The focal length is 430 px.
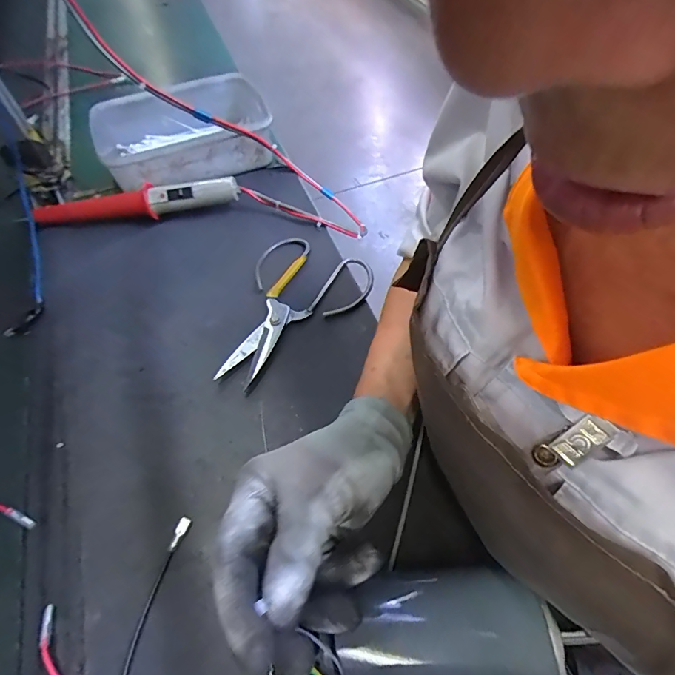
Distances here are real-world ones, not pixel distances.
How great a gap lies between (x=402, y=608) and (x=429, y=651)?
0.081 feet

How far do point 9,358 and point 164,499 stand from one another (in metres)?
0.246

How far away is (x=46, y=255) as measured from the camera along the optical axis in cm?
52.9

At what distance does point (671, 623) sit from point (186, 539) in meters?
0.300

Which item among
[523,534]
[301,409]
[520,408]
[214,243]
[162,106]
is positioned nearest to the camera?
[523,534]

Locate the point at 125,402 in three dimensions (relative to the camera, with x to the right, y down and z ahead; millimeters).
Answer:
(-198, 61, 397)

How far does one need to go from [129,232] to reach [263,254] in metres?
0.174

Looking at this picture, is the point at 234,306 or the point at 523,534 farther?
the point at 234,306

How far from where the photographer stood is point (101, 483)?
1.175ft

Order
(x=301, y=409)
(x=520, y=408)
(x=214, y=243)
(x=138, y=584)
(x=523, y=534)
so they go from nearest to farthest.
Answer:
1. (x=523, y=534)
2. (x=520, y=408)
3. (x=138, y=584)
4. (x=301, y=409)
5. (x=214, y=243)

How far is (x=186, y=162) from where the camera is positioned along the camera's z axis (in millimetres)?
544

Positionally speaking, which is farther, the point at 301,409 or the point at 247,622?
the point at 301,409

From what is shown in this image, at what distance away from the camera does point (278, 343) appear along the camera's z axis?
1.379ft

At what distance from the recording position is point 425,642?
0.239 metres

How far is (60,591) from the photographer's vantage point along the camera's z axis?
312mm

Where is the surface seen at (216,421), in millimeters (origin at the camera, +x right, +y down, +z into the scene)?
(-111, 77, 389)

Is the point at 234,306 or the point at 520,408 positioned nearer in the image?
the point at 520,408

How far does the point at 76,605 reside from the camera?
0.307 m

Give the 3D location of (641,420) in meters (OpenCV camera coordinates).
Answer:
(0.095, 0.026, 0.133)

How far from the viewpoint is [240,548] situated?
0.210 meters

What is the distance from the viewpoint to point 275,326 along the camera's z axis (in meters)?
0.430

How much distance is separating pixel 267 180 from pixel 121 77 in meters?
0.519

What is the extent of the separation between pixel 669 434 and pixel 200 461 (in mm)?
334
